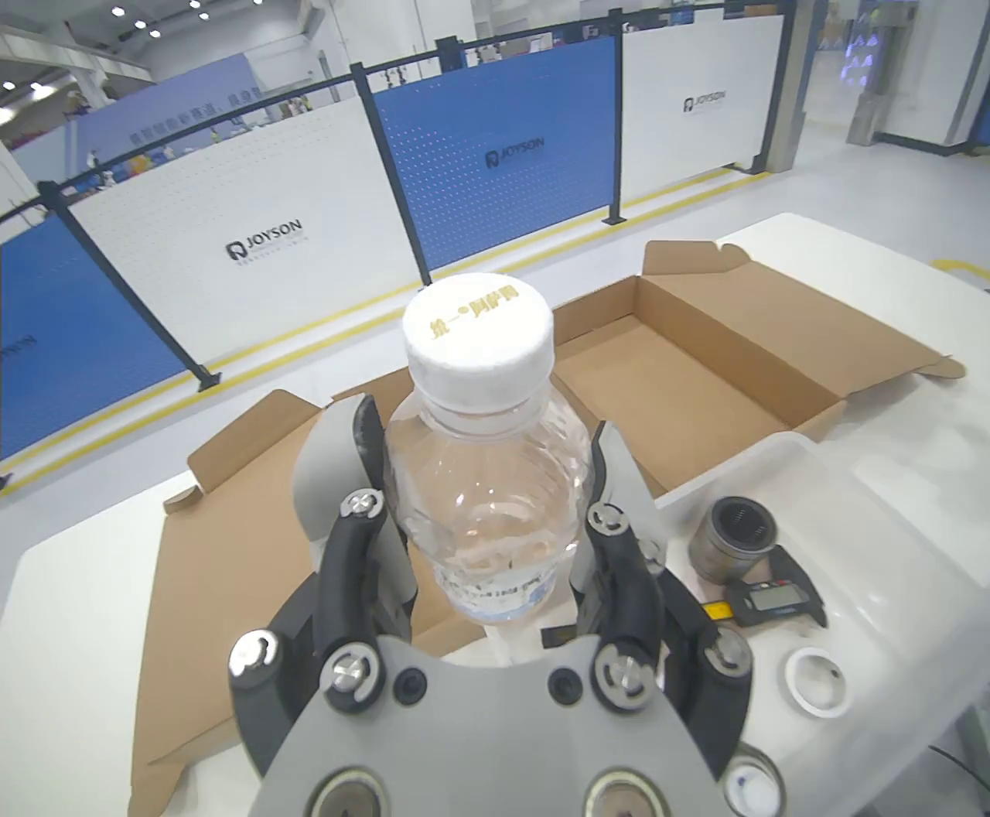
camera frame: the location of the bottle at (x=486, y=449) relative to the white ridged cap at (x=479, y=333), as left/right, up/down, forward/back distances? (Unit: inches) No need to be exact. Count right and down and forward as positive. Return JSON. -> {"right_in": 0, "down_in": 1, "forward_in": 1}
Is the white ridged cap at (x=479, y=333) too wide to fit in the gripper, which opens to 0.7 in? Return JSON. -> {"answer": true}
